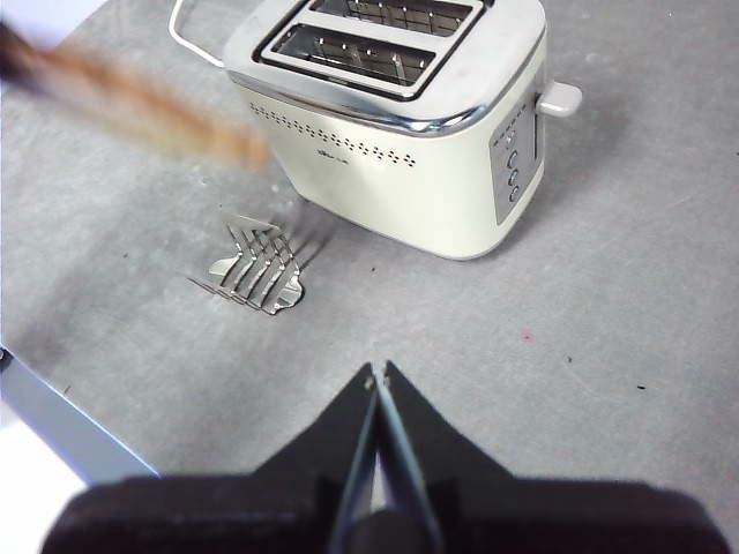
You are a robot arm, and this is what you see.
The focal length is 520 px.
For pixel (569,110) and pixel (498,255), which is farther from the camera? It's pixel (498,255).
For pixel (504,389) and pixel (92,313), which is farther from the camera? It's pixel (92,313).
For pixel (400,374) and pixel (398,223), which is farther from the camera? It's pixel (398,223).
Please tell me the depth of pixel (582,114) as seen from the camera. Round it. Estimated at 54 centimetres.
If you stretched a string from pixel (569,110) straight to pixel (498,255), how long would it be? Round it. Roughly 15 centimetres.
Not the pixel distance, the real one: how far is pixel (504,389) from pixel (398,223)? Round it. It comes to 17 centimetres.
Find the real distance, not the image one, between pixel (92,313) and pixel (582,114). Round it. About 56 centimetres apart.
